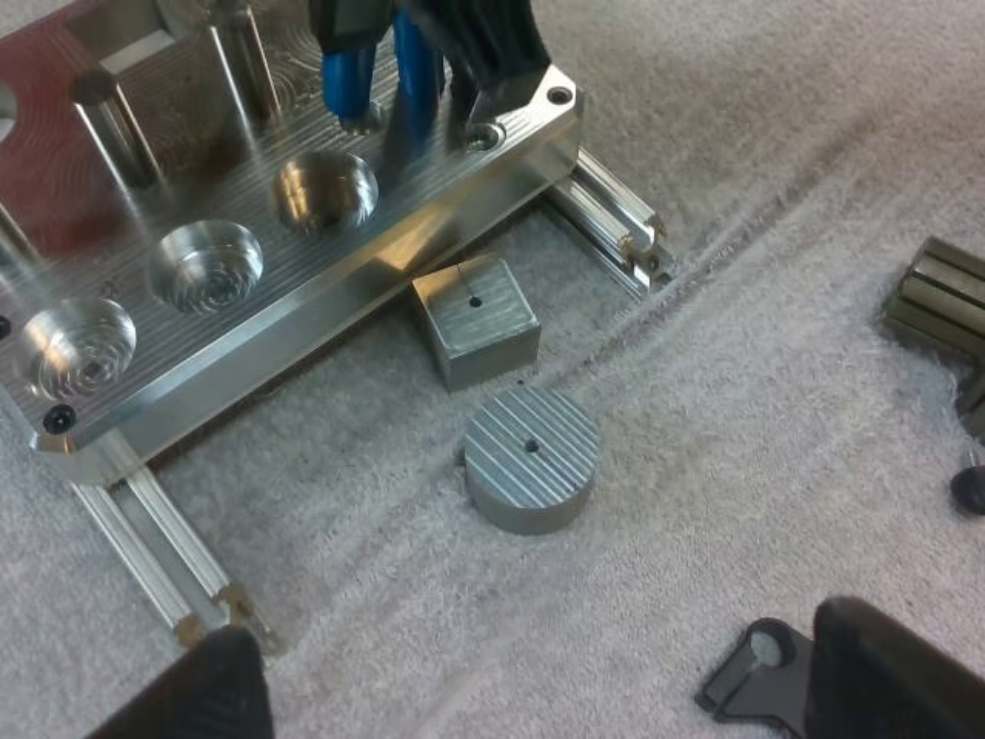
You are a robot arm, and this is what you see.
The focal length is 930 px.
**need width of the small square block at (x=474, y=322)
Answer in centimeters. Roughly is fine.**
4 centimeters

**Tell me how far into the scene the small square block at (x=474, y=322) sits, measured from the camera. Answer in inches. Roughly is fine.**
14 inches

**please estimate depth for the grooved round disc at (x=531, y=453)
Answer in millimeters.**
340 millimeters

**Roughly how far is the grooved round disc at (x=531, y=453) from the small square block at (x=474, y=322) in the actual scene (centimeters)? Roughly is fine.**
6 centimeters

